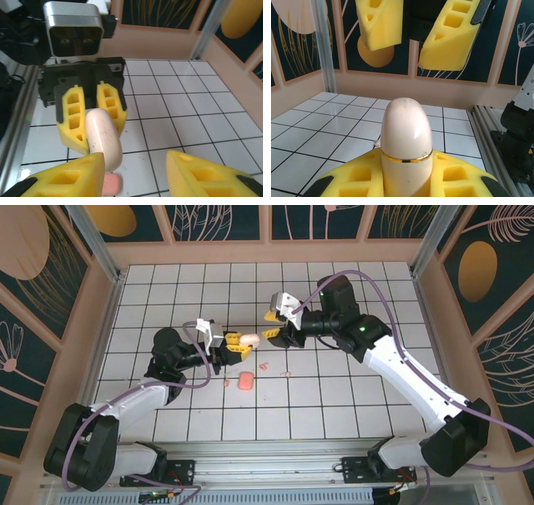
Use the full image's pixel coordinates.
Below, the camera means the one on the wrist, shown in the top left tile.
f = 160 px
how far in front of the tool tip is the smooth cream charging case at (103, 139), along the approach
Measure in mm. About 26 mm.
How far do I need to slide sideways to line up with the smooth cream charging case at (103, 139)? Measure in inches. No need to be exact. 1 in left.
